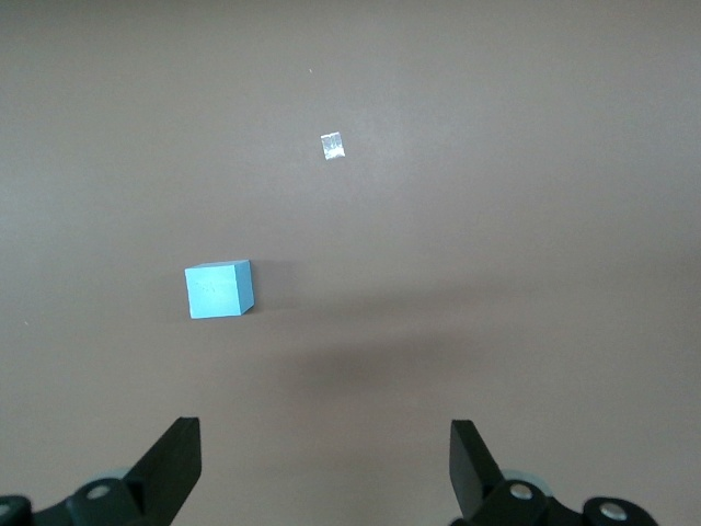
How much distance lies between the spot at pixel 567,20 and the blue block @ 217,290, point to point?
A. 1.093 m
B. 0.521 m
B. 0.521 m
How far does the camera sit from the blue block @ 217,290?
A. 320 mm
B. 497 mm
B. 497 mm
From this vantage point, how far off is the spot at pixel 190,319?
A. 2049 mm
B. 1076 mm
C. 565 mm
C. 565 mm
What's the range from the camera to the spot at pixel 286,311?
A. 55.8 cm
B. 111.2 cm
A. 55.8 cm
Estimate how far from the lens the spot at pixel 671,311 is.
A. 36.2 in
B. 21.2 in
B. 21.2 in
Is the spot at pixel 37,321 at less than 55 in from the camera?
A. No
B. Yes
B. Yes
